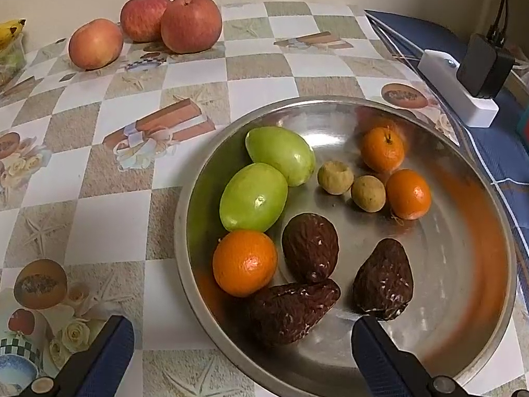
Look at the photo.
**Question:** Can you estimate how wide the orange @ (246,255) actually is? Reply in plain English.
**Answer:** It's about 37 mm across.

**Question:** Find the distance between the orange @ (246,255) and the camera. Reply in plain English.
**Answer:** 177 mm.

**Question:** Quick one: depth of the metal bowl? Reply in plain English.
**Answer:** 201 mm.

